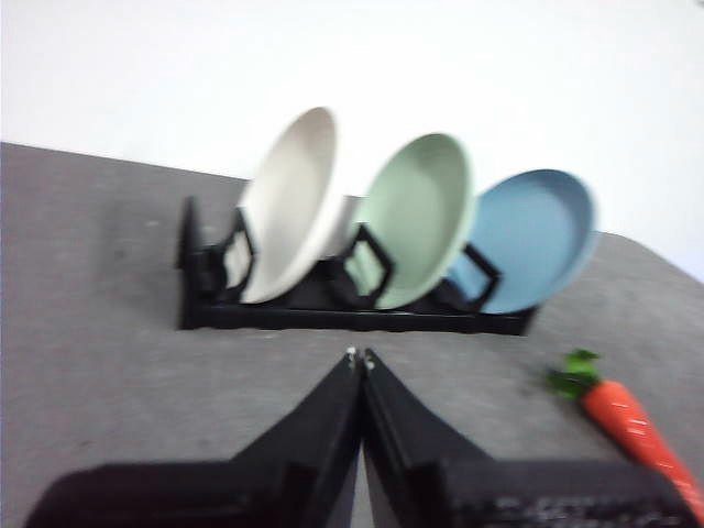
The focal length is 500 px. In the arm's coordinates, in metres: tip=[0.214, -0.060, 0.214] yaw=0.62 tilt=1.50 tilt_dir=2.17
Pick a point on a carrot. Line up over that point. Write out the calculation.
Carrot: at (627, 424)
Where the gripper would land: below the picture
Offset right in the picture ≈ 0.310 m
Offset up in the picture ≈ 0.267 m
Picture right, in the arm's axes = (cos(yaw), sin(yaw)) = (cos(0.62), sin(0.62)) = (0.814, 0.581)
Picture up, in the arm's axes = (-sin(yaw), cos(yaw)) = (-0.581, 0.814)
Move = offset right × picture right + offset up × picture up = 0.310 × (0.814, 0.581) + 0.267 × (-0.581, 0.814) = (0.097, 0.397) m
Target = tip + move = (0.214, -0.060) + (0.097, 0.397) = (0.311, 0.337) m
Length of the move = √(0.097² + 0.397²) = 0.409 m
Lined up to begin with (within 0.02 m)? 0.409 ≥ 0.02, so no
